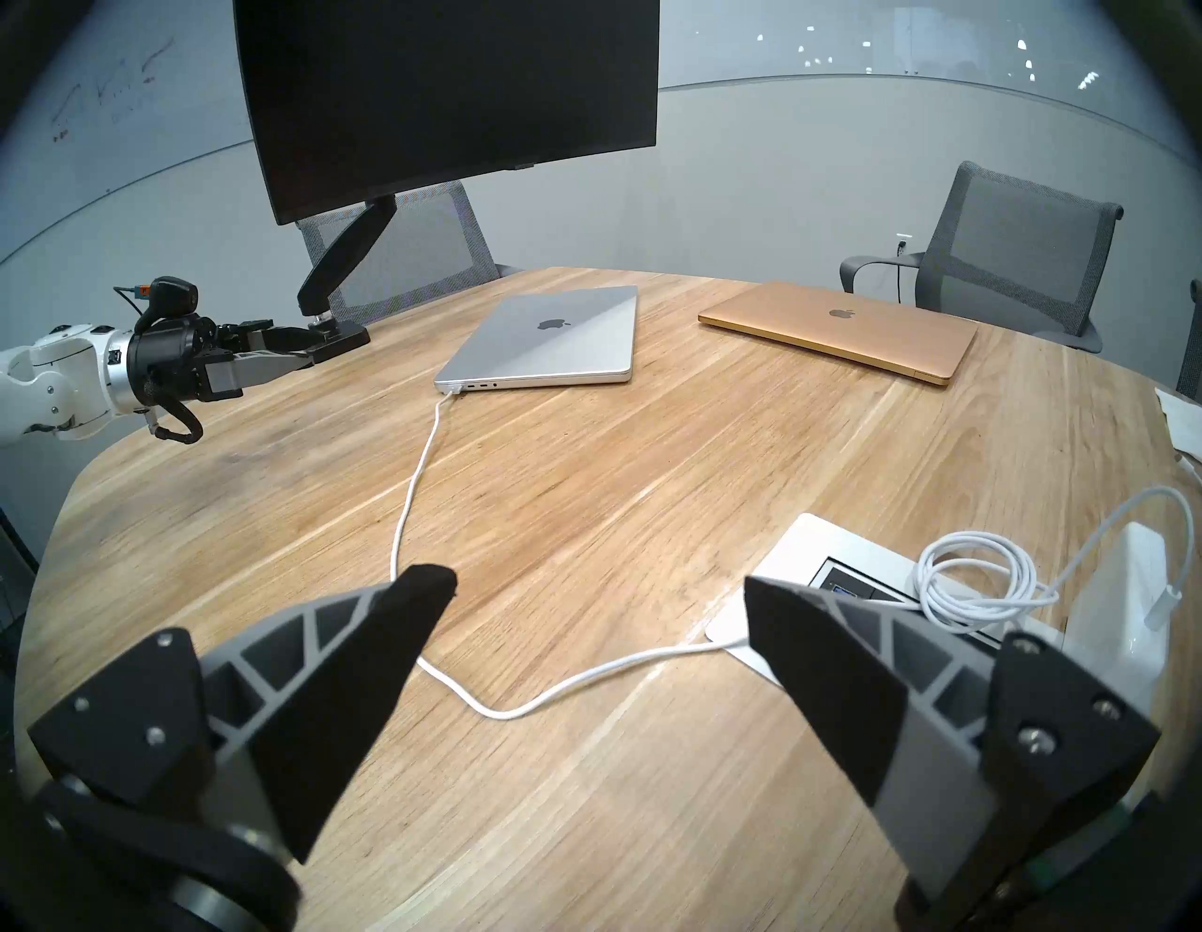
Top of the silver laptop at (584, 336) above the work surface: 2 cm
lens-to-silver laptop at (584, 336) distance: 56 cm
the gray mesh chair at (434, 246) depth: 118 cm
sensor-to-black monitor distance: 47 cm
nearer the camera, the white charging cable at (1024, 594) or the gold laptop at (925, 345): The white charging cable
